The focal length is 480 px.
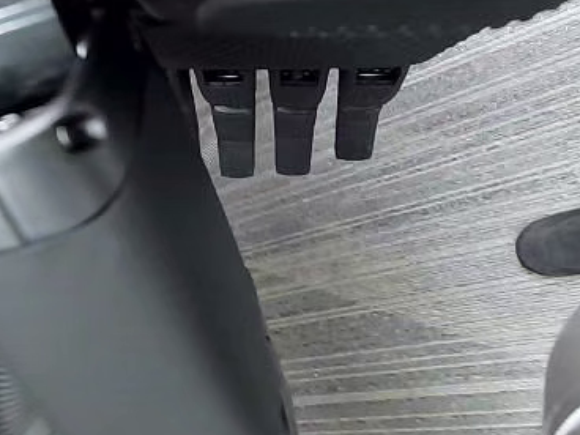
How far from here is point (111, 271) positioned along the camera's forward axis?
0.187 feet

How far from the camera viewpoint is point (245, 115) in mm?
147

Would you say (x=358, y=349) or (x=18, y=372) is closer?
(x=18, y=372)

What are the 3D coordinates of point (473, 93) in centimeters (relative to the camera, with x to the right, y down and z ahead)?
(22.5, -15.2, 58.9)

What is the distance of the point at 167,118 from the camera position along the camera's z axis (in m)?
0.063

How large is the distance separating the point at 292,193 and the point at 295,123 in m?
0.545

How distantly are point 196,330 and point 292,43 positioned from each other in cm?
4.8

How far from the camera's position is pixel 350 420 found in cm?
67.3

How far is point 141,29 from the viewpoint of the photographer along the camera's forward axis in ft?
0.212

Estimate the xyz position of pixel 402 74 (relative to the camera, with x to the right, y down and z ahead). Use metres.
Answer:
(0.028, -0.035, 0.117)

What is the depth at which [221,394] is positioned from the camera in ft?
0.247

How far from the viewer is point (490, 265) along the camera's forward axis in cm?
58.9

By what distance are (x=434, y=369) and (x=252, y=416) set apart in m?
0.592

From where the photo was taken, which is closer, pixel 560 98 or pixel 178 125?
pixel 178 125

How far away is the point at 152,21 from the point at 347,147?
10.9cm

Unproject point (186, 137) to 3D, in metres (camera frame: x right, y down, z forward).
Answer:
(-0.015, -0.011, 0.068)

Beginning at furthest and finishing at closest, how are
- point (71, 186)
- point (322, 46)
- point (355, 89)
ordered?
point (355, 89), point (322, 46), point (71, 186)

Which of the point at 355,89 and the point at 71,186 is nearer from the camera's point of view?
the point at 71,186

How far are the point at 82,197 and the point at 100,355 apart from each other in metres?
0.024

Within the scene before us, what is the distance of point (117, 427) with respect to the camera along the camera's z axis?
0.073 m

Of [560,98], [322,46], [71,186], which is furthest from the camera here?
[560,98]

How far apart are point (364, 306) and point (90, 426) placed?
0.607 metres

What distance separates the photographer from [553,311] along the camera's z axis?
562 mm
